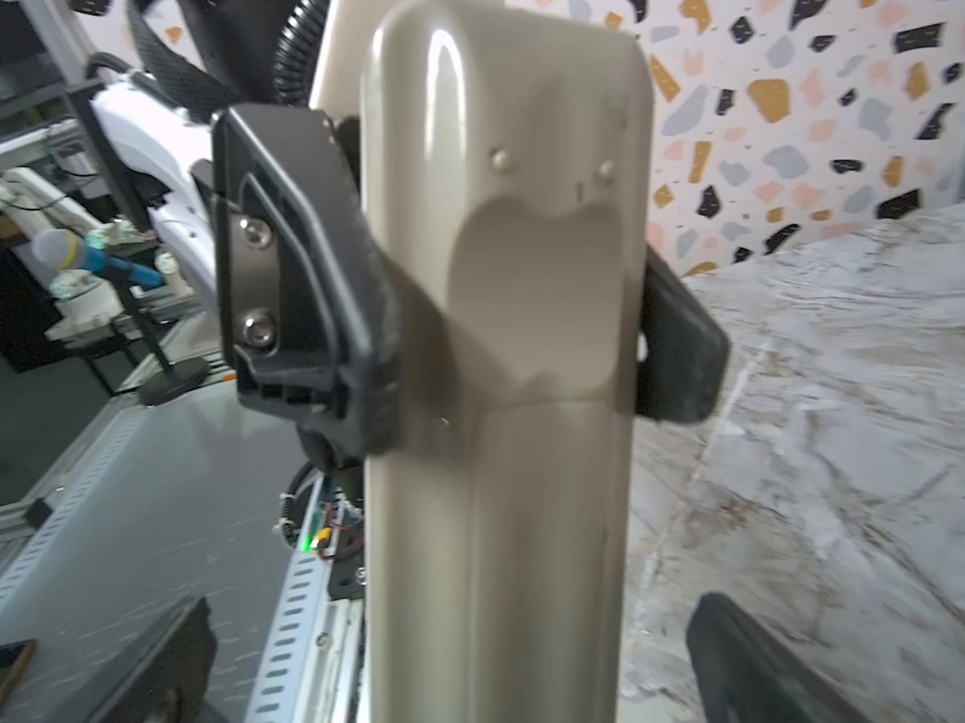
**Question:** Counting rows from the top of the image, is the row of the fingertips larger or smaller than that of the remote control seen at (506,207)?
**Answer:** larger

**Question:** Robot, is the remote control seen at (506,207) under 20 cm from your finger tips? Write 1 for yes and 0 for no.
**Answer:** 1

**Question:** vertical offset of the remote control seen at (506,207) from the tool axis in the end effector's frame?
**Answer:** up: 7.0 cm

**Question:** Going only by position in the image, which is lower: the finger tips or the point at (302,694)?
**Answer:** the point at (302,694)

